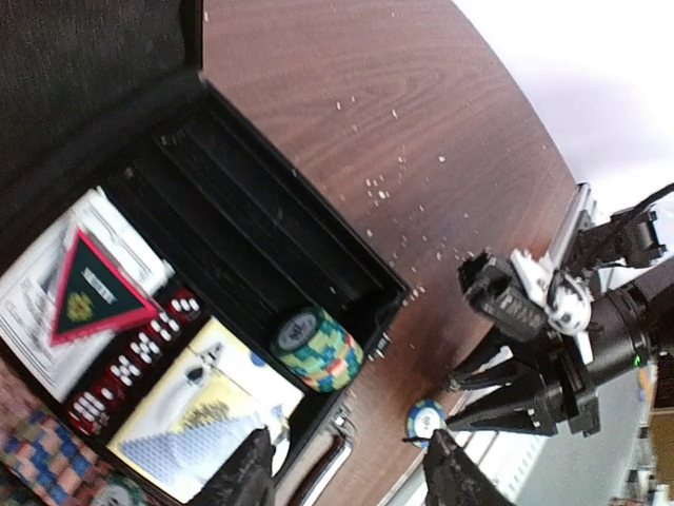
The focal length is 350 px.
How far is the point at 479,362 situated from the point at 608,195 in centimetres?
59.9

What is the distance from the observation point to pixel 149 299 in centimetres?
15.7

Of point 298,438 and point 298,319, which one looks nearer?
point 298,438

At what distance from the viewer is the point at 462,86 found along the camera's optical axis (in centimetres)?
42.8

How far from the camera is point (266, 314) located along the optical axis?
0.704 feet

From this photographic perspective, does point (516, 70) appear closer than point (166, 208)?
No

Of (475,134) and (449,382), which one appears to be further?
(475,134)

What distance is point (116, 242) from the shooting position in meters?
0.154

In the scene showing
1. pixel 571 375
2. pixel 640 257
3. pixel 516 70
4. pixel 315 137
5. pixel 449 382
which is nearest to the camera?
pixel 571 375

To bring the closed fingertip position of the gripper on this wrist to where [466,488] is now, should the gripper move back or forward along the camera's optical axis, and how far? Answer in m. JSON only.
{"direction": "back", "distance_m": 0.032}

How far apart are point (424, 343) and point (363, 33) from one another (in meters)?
0.340

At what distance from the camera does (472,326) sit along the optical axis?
12.39 inches

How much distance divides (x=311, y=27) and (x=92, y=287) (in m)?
0.316

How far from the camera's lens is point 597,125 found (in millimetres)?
521

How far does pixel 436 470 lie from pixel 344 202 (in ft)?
0.739

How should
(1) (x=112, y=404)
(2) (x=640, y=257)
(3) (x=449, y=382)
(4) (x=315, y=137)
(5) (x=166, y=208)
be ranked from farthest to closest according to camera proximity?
1. (2) (x=640, y=257)
2. (4) (x=315, y=137)
3. (3) (x=449, y=382)
4. (5) (x=166, y=208)
5. (1) (x=112, y=404)

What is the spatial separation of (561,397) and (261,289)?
0.196 m

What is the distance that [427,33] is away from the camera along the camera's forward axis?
42.8 cm

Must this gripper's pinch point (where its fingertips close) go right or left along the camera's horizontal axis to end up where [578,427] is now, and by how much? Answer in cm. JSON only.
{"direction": "right", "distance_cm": 14.1}

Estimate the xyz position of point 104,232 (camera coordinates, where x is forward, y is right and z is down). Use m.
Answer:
(0.152, -0.123, -0.016)

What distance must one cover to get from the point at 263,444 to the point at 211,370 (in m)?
0.099

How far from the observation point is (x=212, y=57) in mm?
243

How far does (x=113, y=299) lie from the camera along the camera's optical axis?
5.76 inches

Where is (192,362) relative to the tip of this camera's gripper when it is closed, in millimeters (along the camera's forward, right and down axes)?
(71, -79, -3)

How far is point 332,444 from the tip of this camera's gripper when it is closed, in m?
0.143

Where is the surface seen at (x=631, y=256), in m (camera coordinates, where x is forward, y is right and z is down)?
(0.397, 0.409, -0.010)

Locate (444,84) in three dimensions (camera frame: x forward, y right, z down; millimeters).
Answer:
(404, 126, -228)
